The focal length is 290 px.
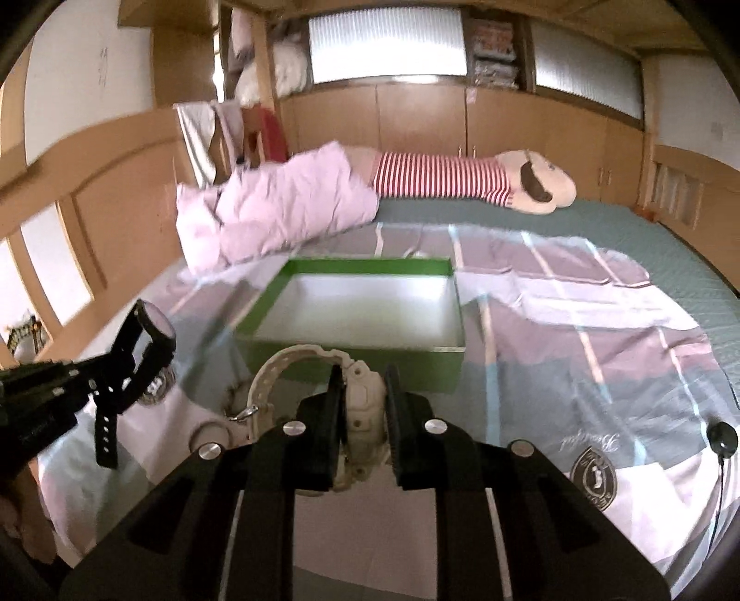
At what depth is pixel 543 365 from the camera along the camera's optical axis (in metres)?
0.32

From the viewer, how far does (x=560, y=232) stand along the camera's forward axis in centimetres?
68.9

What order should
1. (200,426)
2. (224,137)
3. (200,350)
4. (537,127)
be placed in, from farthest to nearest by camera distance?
1. (537,127)
2. (224,137)
3. (200,350)
4. (200,426)

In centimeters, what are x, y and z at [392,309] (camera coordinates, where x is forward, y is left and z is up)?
(45.6, -4.3, -1.4)

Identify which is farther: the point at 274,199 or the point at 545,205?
the point at 545,205

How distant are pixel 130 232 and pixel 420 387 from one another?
69.9 centimetres

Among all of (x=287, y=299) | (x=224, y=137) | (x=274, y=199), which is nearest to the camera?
(x=287, y=299)

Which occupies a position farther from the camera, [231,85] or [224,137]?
[231,85]

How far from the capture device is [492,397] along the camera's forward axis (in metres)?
0.30

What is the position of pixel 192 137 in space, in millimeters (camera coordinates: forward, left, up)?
(619, 507, 479)

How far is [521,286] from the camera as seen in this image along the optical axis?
1.573 ft

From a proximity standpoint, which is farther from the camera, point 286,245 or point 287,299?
point 286,245

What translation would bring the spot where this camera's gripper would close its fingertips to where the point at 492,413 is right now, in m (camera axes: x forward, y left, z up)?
(0.154, -0.143, -0.091)

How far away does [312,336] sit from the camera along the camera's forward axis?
41.9 centimetres

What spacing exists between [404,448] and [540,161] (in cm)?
116.3

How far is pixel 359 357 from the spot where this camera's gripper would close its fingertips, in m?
0.17

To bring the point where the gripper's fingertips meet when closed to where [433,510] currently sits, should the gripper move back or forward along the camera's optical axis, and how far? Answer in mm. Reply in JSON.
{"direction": "forward", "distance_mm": 77}

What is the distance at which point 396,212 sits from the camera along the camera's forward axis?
86.4 cm

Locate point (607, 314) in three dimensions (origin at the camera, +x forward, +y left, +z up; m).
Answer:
(0.385, -0.448, -0.025)

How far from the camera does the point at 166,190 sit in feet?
1.94

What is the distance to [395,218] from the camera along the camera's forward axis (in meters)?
0.82

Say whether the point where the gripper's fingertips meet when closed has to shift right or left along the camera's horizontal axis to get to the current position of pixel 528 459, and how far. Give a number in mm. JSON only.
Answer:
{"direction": "right", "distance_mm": 40}

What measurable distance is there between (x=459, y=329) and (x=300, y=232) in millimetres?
488

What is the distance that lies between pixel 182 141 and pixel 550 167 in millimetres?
1259

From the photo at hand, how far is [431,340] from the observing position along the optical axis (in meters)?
0.39

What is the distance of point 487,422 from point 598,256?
0.59 m

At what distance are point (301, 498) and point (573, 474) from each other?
28.1 cm
